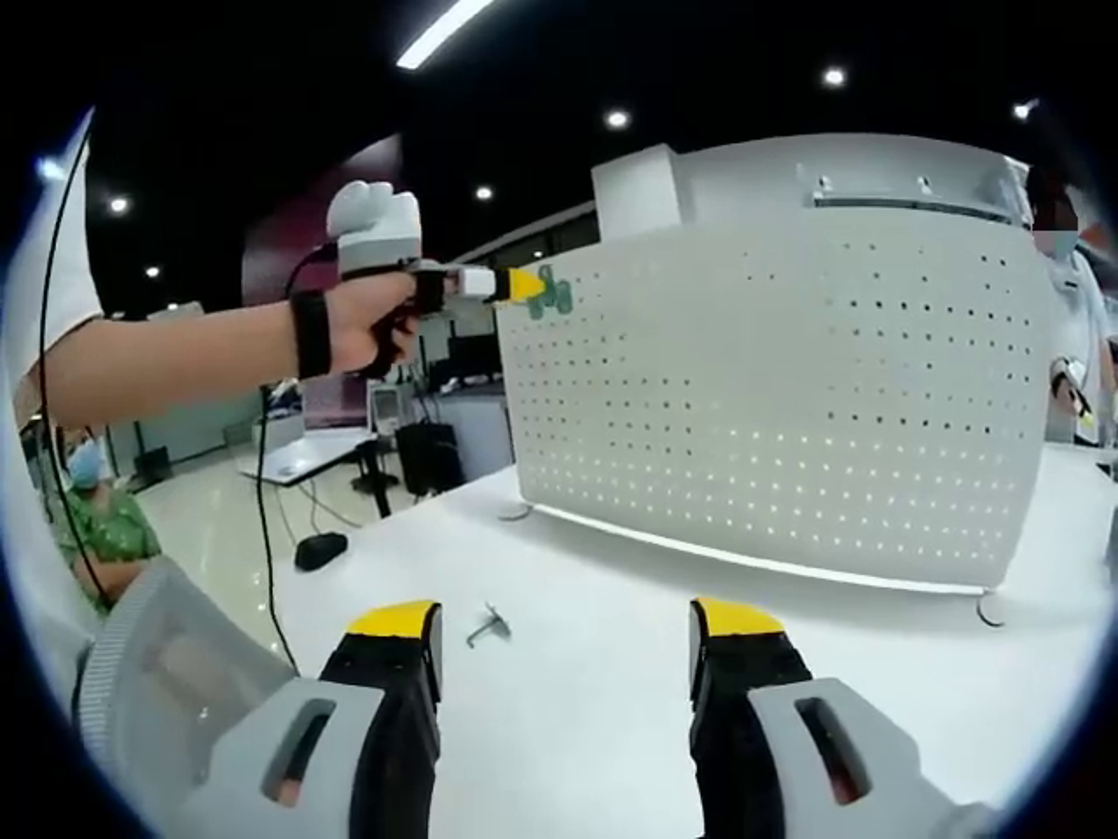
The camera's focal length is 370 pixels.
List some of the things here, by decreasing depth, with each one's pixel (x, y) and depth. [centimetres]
- black computer monitor: [470, 355], 306.2 cm
- black office chair: [428, 453], 260.9 cm
- white desk: [477, 416], 254.9 cm
- white desk: [290, 464], 63.9 cm
- black computer mouse: [315, 553], 43.3 cm

